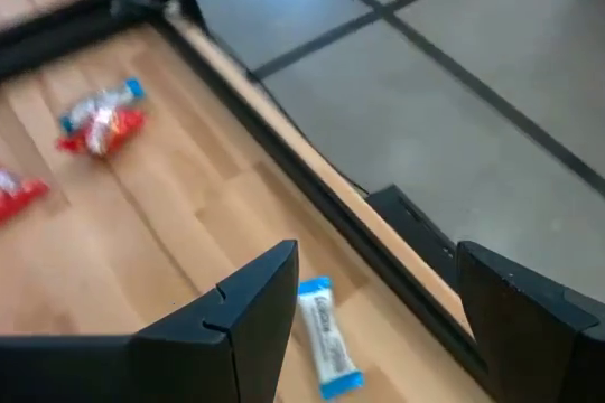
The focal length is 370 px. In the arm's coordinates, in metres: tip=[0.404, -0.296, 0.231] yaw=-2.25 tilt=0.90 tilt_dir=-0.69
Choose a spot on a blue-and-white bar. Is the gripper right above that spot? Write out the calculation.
Blue-and-white bar: pixel (329, 352)
Where the gripper would land: (361, 361)
Offset right in the image ≈ -0.026 m
Offset up in the image ≈ 0.005 m
Image right, in the arm's axes = (cos(yaw), sin(yaw)) = (cos(-2.25), sin(-2.25)) = (-0.628, -0.778)
Image up, in the arm's axes = (-sin(yaw), cos(yaw)) = (0.778, -0.628)
Move = offset right × image right + offset up × image up = -0.026 × (-0.628, -0.778) + 0.005 × (0.778, -0.628) = (0.020, 0.017) m
Target = tip + move = (0.404, -0.296) + (0.020, 0.017) = (0.424, -0.279) m
Distance to move = √(0.020² + 0.017²) = 0.026 m
Lined up (within 0.02 m)? 0.026 ≥ 0.02, so no
